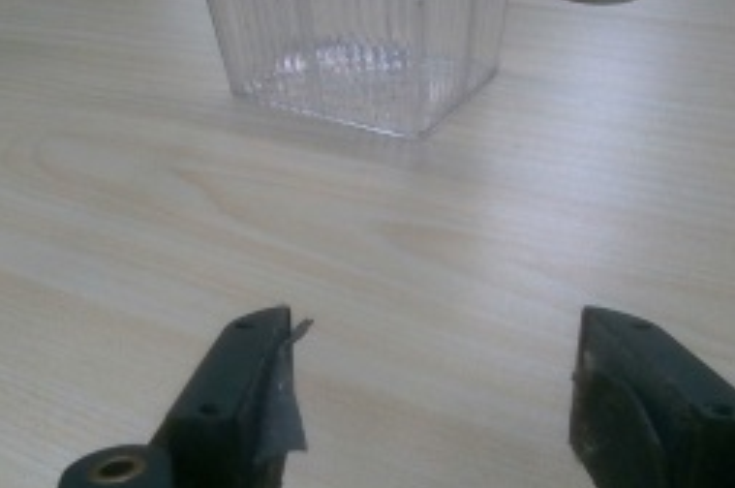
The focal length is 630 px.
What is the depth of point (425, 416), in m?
0.153
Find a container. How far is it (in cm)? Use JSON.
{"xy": [358, 42], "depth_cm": 22.9}
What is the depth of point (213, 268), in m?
0.197
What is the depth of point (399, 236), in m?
0.205
